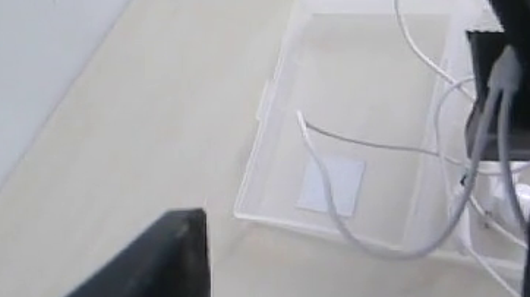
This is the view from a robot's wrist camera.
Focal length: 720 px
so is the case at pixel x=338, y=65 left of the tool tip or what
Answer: yes
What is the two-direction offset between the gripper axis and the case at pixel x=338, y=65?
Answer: 1 inch to the left, 2 inches down
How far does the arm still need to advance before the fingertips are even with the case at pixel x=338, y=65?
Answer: 9 inches
